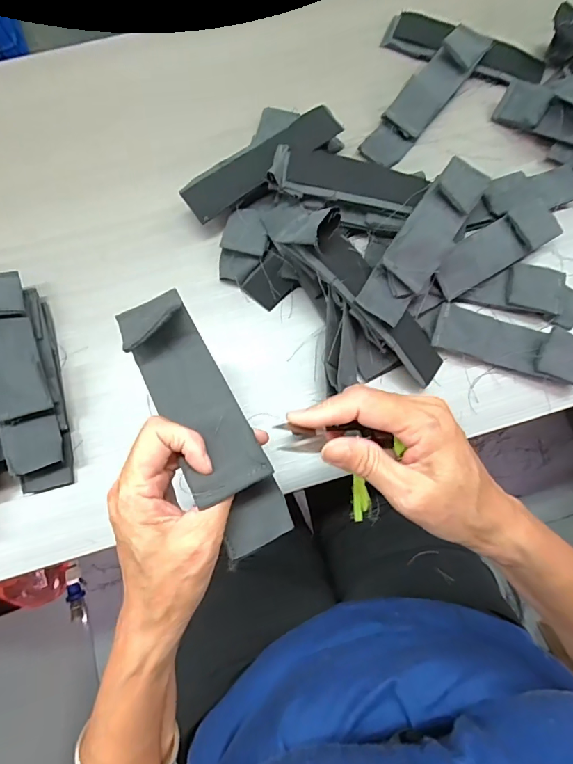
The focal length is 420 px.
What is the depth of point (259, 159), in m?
0.438
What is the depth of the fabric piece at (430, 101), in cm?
48.4
